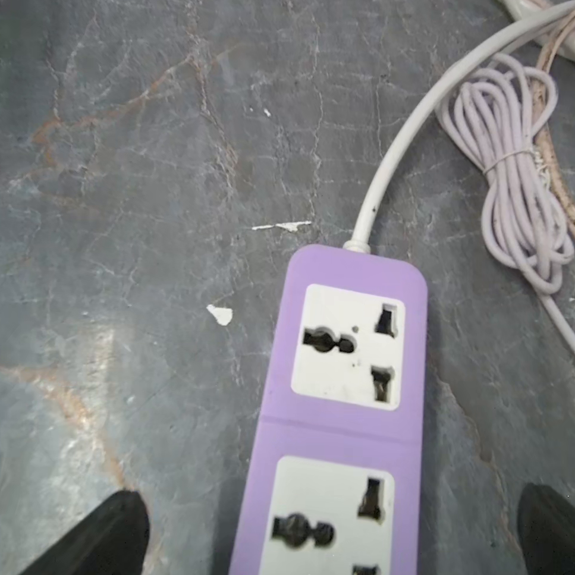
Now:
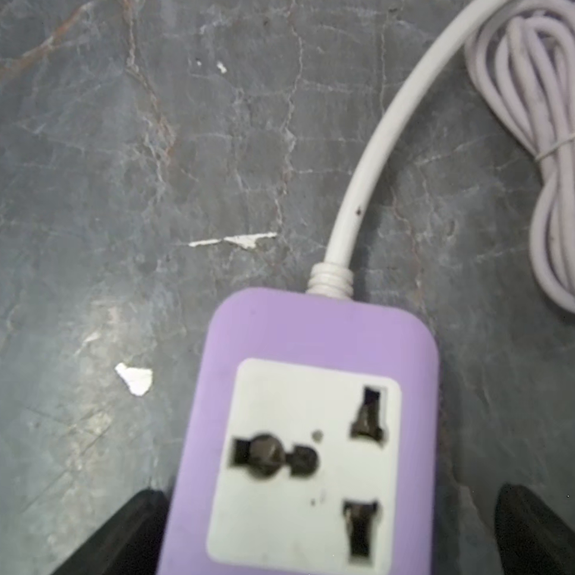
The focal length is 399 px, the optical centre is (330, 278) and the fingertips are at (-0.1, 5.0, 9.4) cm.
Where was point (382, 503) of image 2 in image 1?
[394, 368]
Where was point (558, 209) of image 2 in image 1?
[498, 201]
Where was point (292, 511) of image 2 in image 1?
[341, 369]
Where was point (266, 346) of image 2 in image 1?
[322, 277]
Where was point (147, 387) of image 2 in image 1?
[229, 320]
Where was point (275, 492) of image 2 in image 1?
[330, 358]
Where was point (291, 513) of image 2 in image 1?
[340, 370]
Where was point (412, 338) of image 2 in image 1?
[411, 277]
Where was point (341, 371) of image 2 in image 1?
[368, 294]
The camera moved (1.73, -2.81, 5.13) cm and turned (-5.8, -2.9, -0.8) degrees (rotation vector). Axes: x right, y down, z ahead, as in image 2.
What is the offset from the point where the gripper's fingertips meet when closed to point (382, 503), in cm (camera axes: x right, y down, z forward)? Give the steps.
In image 1: (394, 368)
Lens distortion: small
Corrected for the turn = (394, 368) rotated by (5.8, 2.9, 0.8) degrees = (413, 328)
Disparity in y = 328 − 503 = -175 px
Pixels from centre = 328 − 278 = 50 px
Depth = (focal length × move down − pixels from centre × move ahead) ÷ disparity = (399 × (-2.81) − 50 × 5.13) ÷ (-175) = (-1121.19 − 256.5) ÷ (-175) = -1377.69 ÷ (-175) = 7.9 cm
Right of the camera ≈ 1.0 cm
Down from the camera ≈ 4.2 cm
From the fingertips = (right, down, depth) − fingertips = (1.0, 4.2, 7.9) − (-0.1, 5.0, 9.4) = (1.1, -0.8, -1.5) cm
Is that point where the fingertips would close? maybe
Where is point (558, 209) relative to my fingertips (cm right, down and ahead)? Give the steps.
In image 1: (498, 201)
Lens distortion: small, but non-square pixels can throw off triangulation
Depth ≈ 11.3 cm
Right of the camera ≈ 6.5 cm
Down from the camera ≈ -1.8 cm
From the fingertips = (right, down, depth) − fingertips = (6.5, -1.8, 11.3) − (-0.1, 5.0, 9.4) = (6.6, -6.8, 1.9) cm
Is that point where the fingertips would close? no
